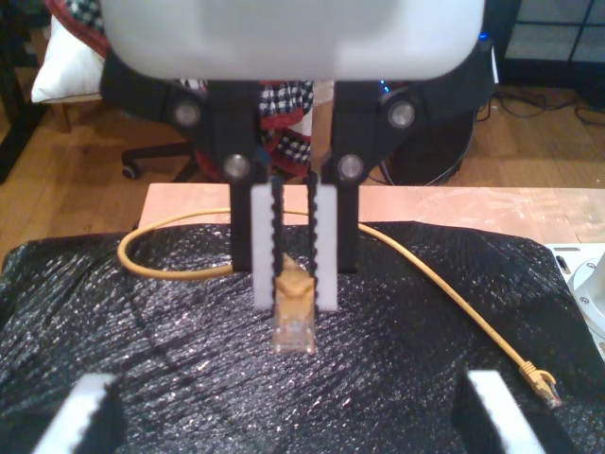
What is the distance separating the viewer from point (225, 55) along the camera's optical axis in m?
0.11

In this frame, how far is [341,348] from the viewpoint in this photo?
471mm

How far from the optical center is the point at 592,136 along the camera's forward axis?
8.127 ft

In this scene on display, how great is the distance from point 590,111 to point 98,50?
2.25m

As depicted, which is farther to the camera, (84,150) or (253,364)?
(84,150)

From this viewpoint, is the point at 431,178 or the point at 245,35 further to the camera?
the point at 431,178

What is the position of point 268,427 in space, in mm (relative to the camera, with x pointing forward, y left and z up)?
(418, 25, -142)

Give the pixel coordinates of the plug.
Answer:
[294,326]

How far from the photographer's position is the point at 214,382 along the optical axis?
44.3 cm

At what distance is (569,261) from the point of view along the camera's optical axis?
66.7 cm

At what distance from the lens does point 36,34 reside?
207.4 cm

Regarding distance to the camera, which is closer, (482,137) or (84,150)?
(84,150)

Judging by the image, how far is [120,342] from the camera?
18.21 inches

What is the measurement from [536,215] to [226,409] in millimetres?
490

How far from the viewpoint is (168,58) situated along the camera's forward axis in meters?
0.12

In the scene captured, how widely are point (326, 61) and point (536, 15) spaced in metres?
2.64

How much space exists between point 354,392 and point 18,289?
0.29m

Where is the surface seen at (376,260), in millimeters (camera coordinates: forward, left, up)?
(544, -69, -28)
